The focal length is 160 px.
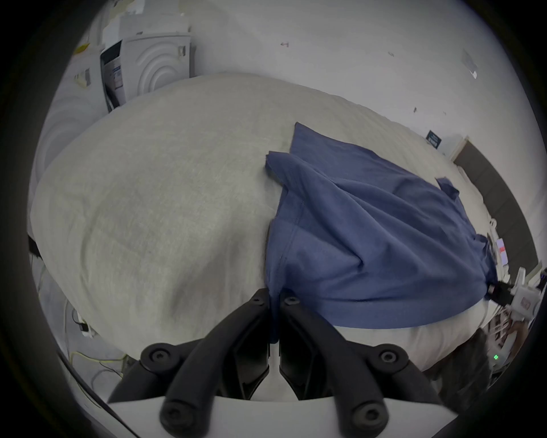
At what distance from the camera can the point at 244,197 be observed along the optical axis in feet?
0.509

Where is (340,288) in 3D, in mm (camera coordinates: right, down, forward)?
(58, 60, 126)

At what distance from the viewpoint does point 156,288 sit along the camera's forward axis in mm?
94

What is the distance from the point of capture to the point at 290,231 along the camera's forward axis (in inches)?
5.54

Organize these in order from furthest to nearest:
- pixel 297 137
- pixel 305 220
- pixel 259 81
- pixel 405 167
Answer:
1. pixel 259 81
2. pixel 405 167
3. pixel 297 137
4. pixel 305 220

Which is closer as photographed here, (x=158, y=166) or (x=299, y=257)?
(x=299, y=257)

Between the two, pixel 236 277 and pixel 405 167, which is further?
pixel 405 167

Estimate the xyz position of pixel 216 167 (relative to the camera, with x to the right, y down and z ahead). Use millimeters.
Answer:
(-66, -60, 173)

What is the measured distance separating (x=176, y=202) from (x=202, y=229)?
0.044 m

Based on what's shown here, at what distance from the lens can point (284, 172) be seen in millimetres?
171

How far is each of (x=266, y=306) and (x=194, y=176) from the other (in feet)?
0.494

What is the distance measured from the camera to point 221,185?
0.160 m

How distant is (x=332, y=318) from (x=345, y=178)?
0.561 ft

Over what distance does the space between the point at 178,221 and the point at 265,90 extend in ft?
1.732

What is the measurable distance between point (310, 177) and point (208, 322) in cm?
15.7

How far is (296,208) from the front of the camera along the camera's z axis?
0.158 m

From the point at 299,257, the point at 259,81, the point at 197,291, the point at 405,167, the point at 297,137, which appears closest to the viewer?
the point at 197,291

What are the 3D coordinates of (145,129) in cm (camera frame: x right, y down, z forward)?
(-24.5, -17.3, 21.1)

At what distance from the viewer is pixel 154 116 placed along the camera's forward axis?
0.245m

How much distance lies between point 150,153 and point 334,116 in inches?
17.09

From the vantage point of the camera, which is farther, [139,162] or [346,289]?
[139,162]

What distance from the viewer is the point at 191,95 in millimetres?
334

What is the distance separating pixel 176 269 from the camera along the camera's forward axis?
0.107 metres
